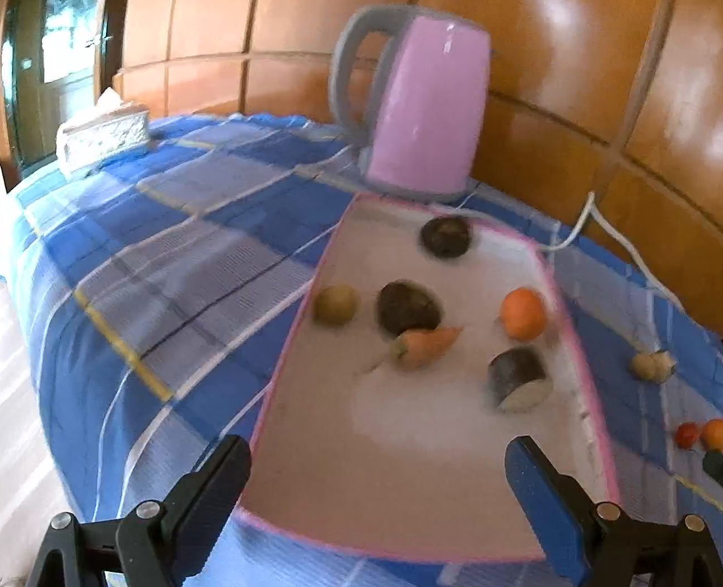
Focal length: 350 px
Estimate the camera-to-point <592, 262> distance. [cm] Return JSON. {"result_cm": 40.6}
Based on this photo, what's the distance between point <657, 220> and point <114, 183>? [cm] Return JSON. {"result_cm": 83.8}
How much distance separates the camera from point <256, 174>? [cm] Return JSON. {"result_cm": 43.1}
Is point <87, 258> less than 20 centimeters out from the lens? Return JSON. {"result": false}
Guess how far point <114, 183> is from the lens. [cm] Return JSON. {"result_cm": 40.3}
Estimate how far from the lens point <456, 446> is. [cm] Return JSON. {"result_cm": 17.2}
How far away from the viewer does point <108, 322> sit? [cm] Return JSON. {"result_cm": 20.3}
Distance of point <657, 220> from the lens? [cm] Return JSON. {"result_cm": 39.0}
